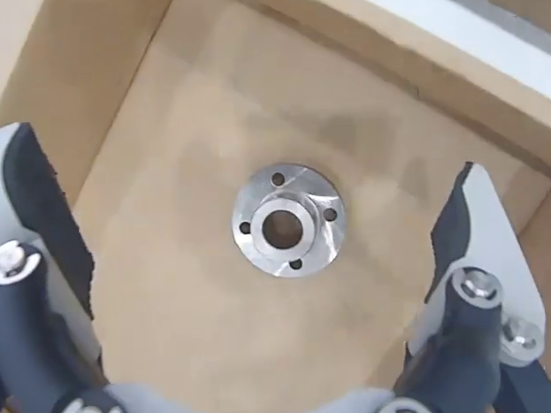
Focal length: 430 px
Q1. What's the minimum gripper opening that fits around the round metal flange located at (286, 222)? Answer in a sentence.
A1. The round metal flange located at (286, 222) measures 5.4 cm across.

Q2. How far away does the round metal flange located at (286, 222) sit from the point where this was shot? Answer in a sentence.
A2. From the lens, the round metal flange located at (286, 222) is about 20.0 cm away.

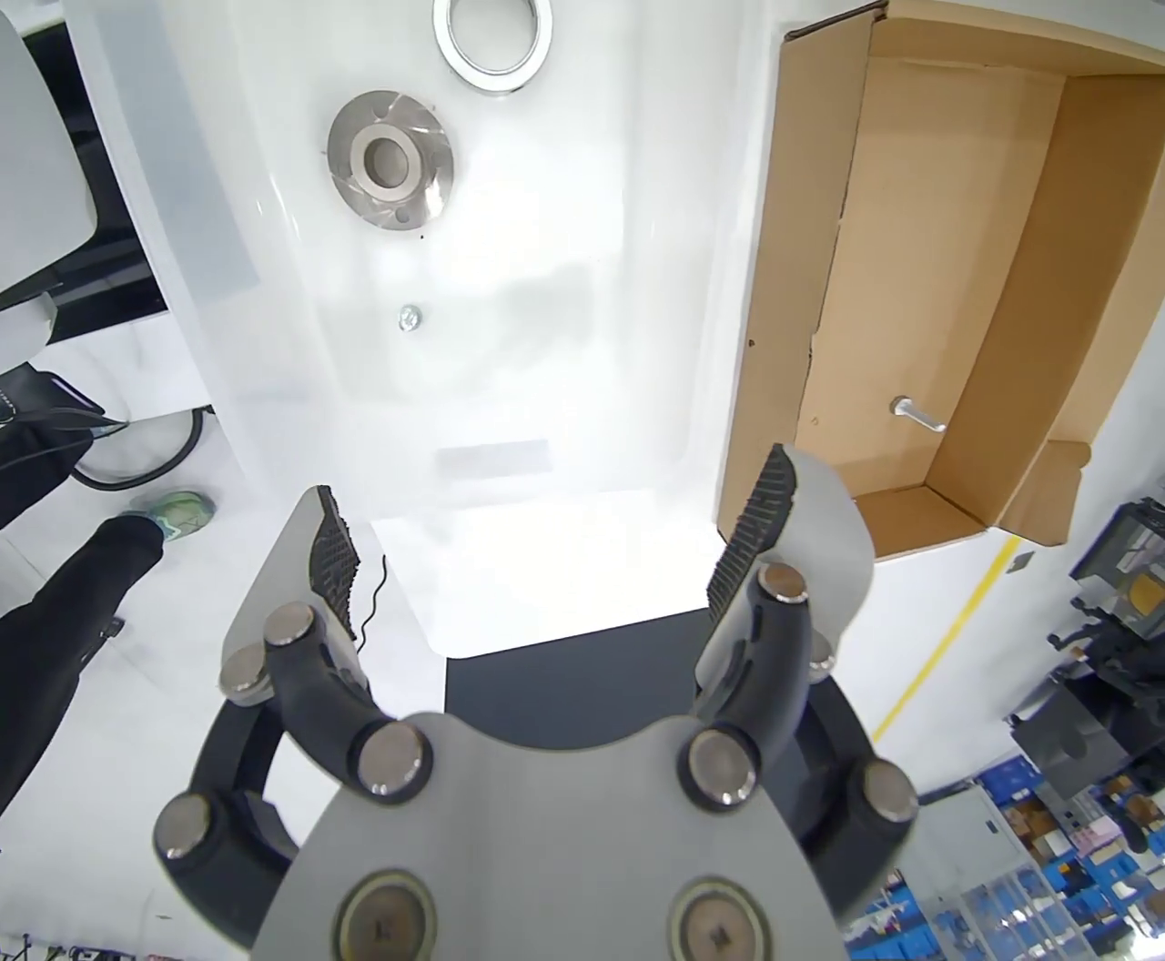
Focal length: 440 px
Q3. How far away does the round metal flange located at (390, 155) sit from the point where this was shot? Answer in a sentence.
A3. From the lens, the round metal flange located at (390, 155) is about 18.6 cm away.

